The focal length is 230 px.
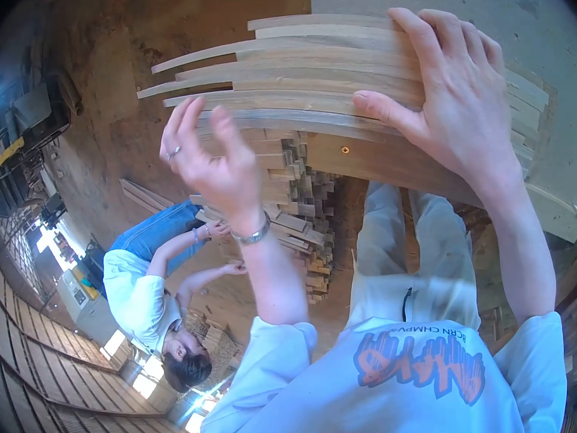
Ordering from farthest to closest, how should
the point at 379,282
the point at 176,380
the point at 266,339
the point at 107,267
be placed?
the point at 107,267
the point at 176,380
the point at 379,282
the point at 266,339

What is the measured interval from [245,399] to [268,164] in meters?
0.633

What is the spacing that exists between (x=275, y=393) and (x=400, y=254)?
0.524m

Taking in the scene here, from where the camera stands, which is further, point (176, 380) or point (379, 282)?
point (176, 380)

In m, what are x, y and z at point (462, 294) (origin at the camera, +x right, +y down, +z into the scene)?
(0.373, 0.162, 0.365)

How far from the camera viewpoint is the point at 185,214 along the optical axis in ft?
3.454

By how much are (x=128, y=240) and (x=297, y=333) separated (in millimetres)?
894

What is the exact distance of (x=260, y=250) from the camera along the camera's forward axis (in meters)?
0.276

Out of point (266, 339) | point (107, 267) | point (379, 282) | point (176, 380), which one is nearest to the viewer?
point (266, 339)

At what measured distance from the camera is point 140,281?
26.73 inches

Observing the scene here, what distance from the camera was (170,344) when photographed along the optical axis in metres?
0.663

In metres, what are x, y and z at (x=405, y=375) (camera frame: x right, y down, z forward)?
(0.120, 0.161, 0.170)

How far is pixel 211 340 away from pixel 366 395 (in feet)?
11.513

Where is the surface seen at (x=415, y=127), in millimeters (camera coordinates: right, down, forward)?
(97, -69, 147)

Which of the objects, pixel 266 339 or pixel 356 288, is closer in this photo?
pixel 266 339

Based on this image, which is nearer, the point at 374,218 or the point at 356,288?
the point at 356,288

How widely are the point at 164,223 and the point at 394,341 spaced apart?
40.76 inches

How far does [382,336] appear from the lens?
249 millimetres

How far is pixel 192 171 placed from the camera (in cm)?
20.3

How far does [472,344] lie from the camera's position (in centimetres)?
19.5

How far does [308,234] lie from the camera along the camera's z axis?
77.2 centimetres

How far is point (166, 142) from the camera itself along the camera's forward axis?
0.204 metres

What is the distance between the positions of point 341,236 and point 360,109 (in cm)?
121.0
